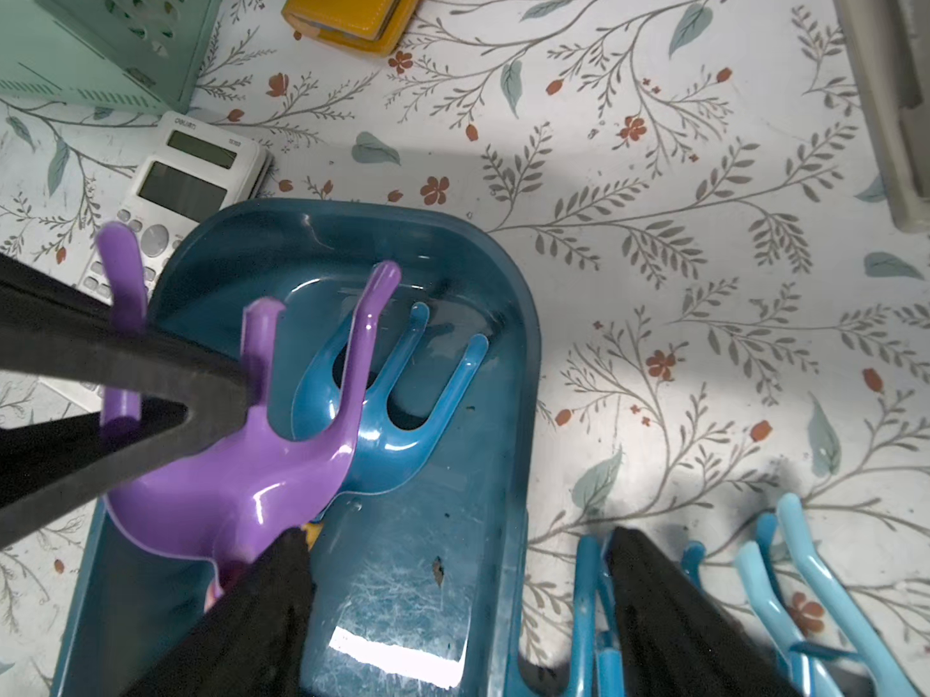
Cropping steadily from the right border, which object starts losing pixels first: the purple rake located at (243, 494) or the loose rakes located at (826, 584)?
The loose rakes
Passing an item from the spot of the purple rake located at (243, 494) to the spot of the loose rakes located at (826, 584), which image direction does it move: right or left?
Right
